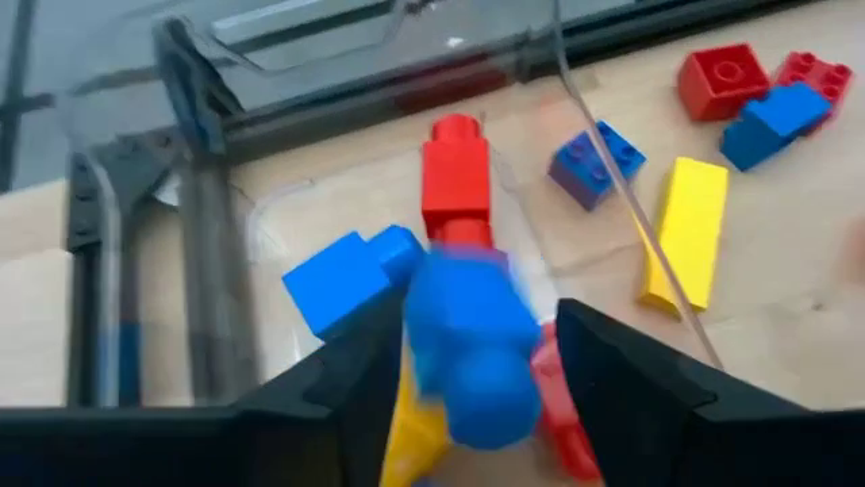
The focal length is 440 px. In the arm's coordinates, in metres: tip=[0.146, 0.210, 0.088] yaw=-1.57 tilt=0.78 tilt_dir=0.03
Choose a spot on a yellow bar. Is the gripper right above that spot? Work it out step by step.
Yellow bar: pixel (689, 230)
Where the gripper would land: (475, 328)
Error right in the picture: about 0.106 m
Error up in the picture: about 0.064 m
Picture right, in the arm's axes = (cos(yaw), sin(yaw)) = (cos(-1.57), sin(-1.57)) = (0.001, -1.000)
Picture up, in the arm's axes = (-sin(yaw), cos(yaw)) = (1.000, 0.001)
Move = error right * picture right + error up * picture up = 0.106 * (0.001, -1.000) + 0.064 * (1.000, 0.001) = (0.064, -0.106) m
Goal = tip + move = (0.146, 0.210) + (0.064, -0.106) = (0.210, 0.104) m
Distance to move = sqrt(0.064^2 + (-0.106)^2) = 0.124 m
Lined up (within 0.02 m)? 0.124 >= 0.02, so no
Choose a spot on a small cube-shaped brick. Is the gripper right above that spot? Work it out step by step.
Small cube-shaped brick: pixel (722, 75)
Where the gripper would land: (475, 328)
Error right in the picture: about 0.139 m
Error up in the picture: about 0.150 m
Picture right, in the arm's axes = (cos(yaw), sin(yaw)) = (cos(-1.57), sin(-1.57)) = (0.001, -1.000)
Picture up, in the arm's axes = (-sin(yaw), cos(yaw)) = (1.000, 0.001)
Move = error right * picture right + error up * picture up = 0.139 * (0.001, -1.000) + 0.150 * (1.000, 0.001) = (0.150, -0.139) m
Goal = tip + move = (0.146, 0.210) + (0.150, -0.139) = (0.296, 0.071) m
Distance to move = sqrt(0.150^2 + (-0.139)^2) = 0.205 m
Lined up (within 0.02 m)? 0.205 >= 0.02, so no
